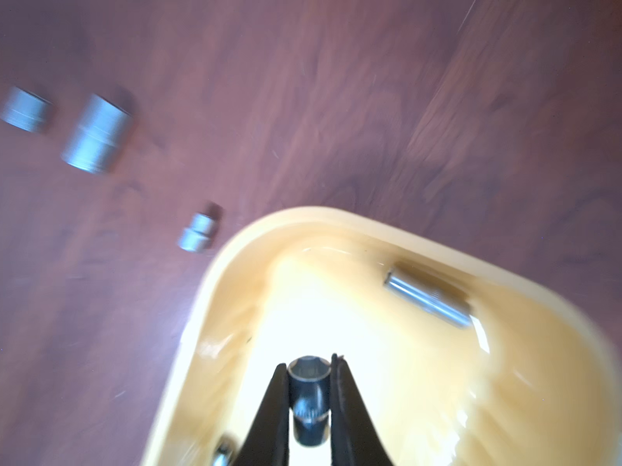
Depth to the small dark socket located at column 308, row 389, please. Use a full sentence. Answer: The small dark socket located at column 308, row 389 sits 0.083 m from the camera.
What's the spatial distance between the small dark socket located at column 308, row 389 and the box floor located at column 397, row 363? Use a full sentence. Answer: The Euclidean distance from the small dark socket located at column 308, row 389 to the box floor located at column 397, row 363 measures 0.096 m.
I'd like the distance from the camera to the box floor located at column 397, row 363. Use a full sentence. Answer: The box floor located at column 397, row 363 lies at roughly 0.158 m from the camera.
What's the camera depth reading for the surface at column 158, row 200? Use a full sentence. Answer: The photo places the surface at column 158, row 200 at a depth of 0.180 m.
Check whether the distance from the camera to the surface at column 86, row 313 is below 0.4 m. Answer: yes
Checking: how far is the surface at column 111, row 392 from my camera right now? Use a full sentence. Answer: The camera sees the surface at column 111, row 392 at a depth of 0.187 m.
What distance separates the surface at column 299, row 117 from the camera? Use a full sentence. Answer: Along the camera's viewing axis, the surface at column 299, row 117 is 0.168 m out.
